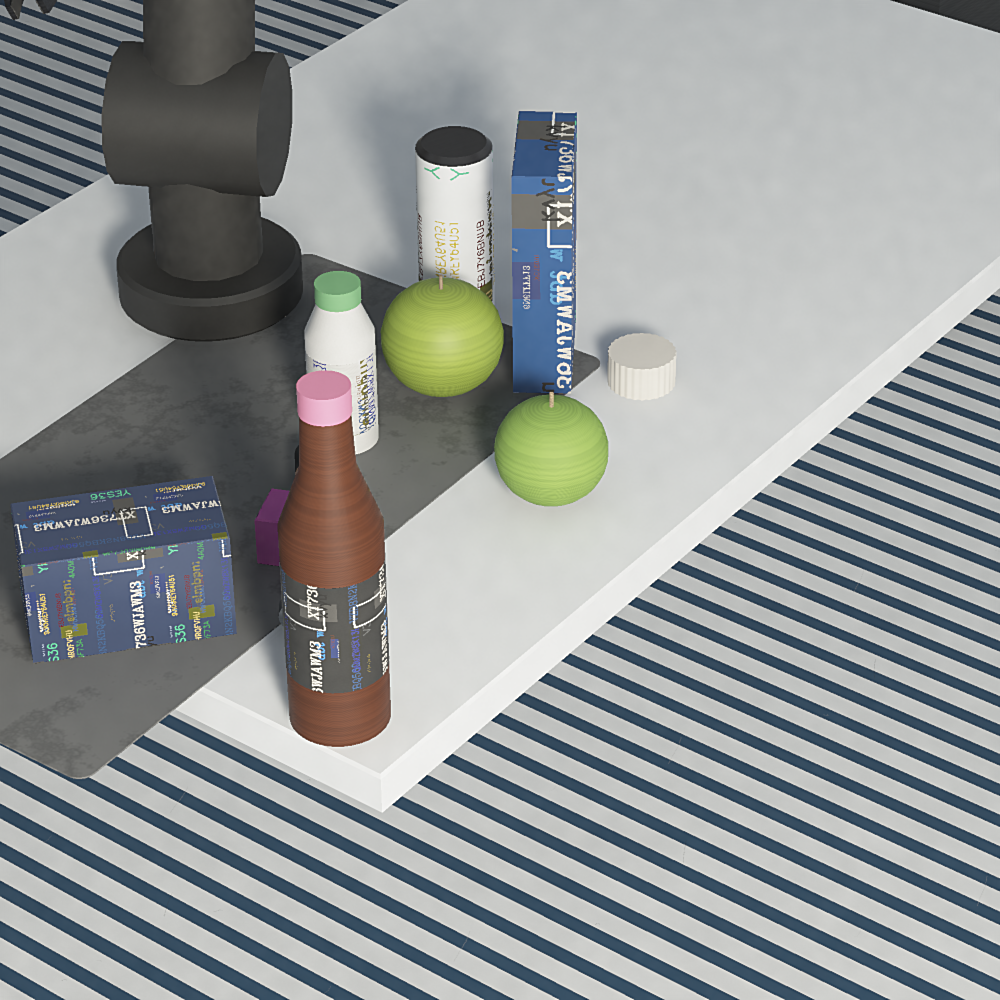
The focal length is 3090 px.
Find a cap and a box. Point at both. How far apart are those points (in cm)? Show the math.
Cap: pixel (641, 366), depth ≈ 207.8 cm
Box: pixel (544, 251), depth ≈ 203.0 cm
Offset across the image ≈ 9.9 cm
Depth offset = 207.8 − 203.0 = 4.8 cm
Straight-line distance = √(offset across the image² + depth offset²) = √(9.9² + 4.8²) = 11.0 cm
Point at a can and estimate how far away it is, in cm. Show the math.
Pixel: (455, 206)
Opposite edges: (453, 126), (455, 278)
Size in pixels = √((455 − 453)² + (278 − 126)²) = 152 px
Physical size ≈ 10.5 cm
Depth = focal length × physical size ÷ size in pixels = 3090 × 10.5 ÷ 152 = 213.5 cm
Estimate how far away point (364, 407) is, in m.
2.021
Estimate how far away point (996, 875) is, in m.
2.612
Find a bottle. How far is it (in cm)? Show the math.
Pixel: (333, 578)
Opposite edges: (279, 561), (384, 555)
Size in pixels = √((384 − 279)² + (561 − 555)²) = 105 px
Physical size ≈ 5.9 cm
Depth = focal length × physical size ÷ size in pixels = 3090 × 5.9 ÷ 105 = 173.6 cm
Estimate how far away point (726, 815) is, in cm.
267.9
